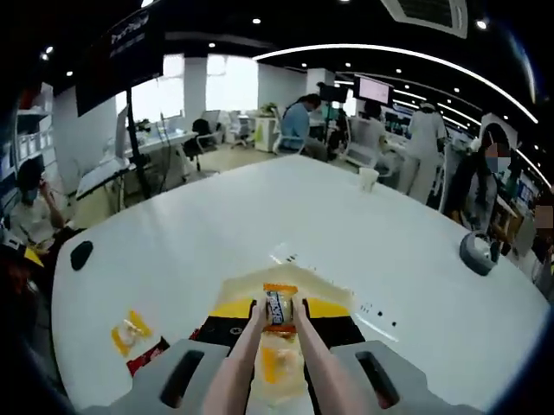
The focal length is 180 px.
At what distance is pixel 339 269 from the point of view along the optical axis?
376mm

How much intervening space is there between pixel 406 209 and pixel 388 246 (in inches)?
8.60

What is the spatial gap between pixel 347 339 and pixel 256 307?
5.5 cm

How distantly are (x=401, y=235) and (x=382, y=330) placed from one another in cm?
28.2

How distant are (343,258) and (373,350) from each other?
37.7 centimetres

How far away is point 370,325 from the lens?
24.0cm

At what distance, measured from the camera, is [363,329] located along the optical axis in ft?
0.781

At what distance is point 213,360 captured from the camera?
0.046 metres

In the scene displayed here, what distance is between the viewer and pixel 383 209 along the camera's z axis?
0.541 metres

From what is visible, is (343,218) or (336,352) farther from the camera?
(343,218)

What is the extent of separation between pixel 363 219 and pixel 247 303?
50.8 cm

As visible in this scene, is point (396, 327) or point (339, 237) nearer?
point (396, 327)

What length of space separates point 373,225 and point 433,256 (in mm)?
205

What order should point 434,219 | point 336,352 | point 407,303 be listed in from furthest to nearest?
1. point 434,219
2. point 407,303
3. point 336,352

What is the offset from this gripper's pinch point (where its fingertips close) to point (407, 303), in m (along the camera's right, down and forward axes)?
(0.224, 0.112, 0.120)

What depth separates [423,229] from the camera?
40.5 cm

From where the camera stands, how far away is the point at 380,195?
0.629 m

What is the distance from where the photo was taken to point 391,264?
1.128 feet

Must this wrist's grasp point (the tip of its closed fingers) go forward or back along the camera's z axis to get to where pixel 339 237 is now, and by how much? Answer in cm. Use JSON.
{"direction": "forward", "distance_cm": 34.7}

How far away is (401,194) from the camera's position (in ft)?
1.992

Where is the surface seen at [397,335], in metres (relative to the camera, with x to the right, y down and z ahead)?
(0.193, 0.201, 0.203)

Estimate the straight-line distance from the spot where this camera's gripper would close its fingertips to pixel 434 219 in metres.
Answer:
0.563

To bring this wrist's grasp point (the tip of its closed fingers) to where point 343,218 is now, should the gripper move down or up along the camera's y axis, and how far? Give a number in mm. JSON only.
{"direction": "up", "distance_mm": 41}

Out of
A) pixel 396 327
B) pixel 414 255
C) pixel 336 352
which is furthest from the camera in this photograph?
pixel 414 255

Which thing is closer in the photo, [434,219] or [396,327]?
[396,327]

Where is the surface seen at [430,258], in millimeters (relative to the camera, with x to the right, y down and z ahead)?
(354, 107, 313)

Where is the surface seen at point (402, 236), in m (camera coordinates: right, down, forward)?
(0.329, 0.061, 0.408)
